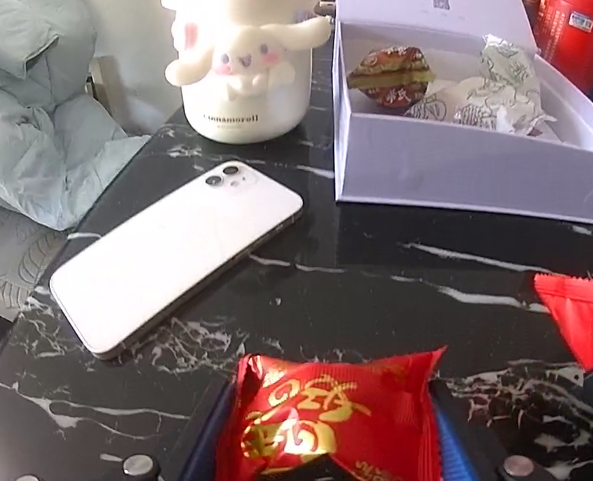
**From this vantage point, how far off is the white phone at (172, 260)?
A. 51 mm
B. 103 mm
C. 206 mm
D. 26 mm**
C. 206 mm

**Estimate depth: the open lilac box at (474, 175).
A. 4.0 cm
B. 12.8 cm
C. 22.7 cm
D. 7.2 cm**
C. 22.7 cm

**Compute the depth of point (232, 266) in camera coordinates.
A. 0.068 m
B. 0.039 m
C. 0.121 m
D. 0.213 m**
D. 0.213 m

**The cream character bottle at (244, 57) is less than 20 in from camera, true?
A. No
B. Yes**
B. Yes

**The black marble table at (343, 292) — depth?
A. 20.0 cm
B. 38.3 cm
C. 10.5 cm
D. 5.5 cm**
A. 20.0 cm

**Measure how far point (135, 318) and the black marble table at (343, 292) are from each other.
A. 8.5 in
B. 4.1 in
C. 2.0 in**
B. 4.1 in

